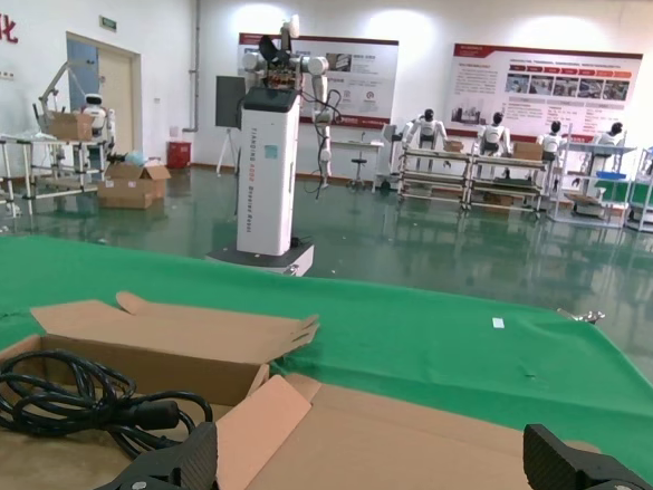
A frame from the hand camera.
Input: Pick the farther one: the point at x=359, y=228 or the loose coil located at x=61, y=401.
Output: That would be the point at x=359, y=228.
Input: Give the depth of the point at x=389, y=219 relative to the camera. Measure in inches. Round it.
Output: I'd estimate 198in.
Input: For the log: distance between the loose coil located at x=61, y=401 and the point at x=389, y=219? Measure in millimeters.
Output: Somewhere around 4768mm.
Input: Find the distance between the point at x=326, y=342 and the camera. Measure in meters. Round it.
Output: I'd say 0.60m.
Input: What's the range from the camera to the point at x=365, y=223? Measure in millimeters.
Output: Maybe 4786mm.
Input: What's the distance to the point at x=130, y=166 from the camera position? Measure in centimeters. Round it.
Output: 501cm, roughly.
